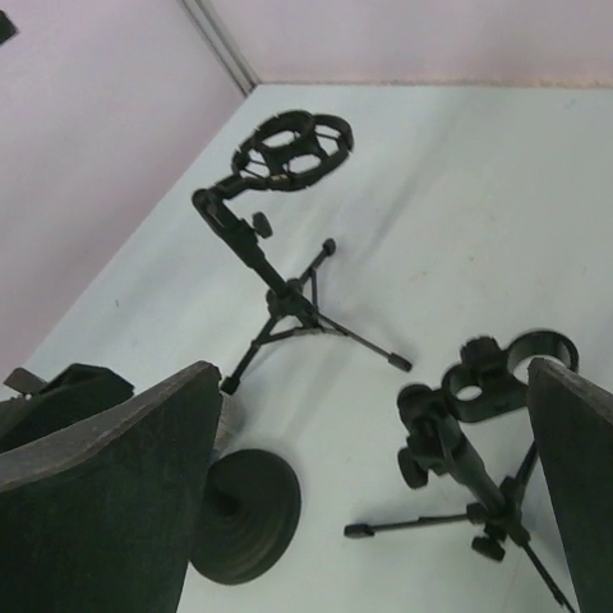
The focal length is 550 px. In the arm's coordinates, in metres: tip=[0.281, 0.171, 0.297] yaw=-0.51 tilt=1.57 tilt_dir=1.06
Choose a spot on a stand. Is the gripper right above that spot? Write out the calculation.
Stand: pixel (293, 124)
Where the gripper would land: (545, 593)
Offset right in the image ≈ -0.108 m
Offset up in the image ≈ 0.313 m
Image right, in the arm's axes = (cos(yaw), sin(yaw)) = (cos(-0.51), sin(-0.51)) = (0.873, -0.488)
Image up, in the arm's axes = (-sin(yaw), cos(yaw)) = (0.488, 0.873)
Move = offset right × image right + offset up × image up = -0.108 × (0.873, -0.488) + 0.313 × (0.488, 0.873) = (0.058, 0.326) m
Goal = tip + move = (0.281, 0.171) + (0.058, 0.326) = (0.339, 0.497) m
Distance to move = √(0.058² + 0.326²) = 0.331 m
Lined up (within 0.02 m)? 0.331 ≥ 0.02, so no
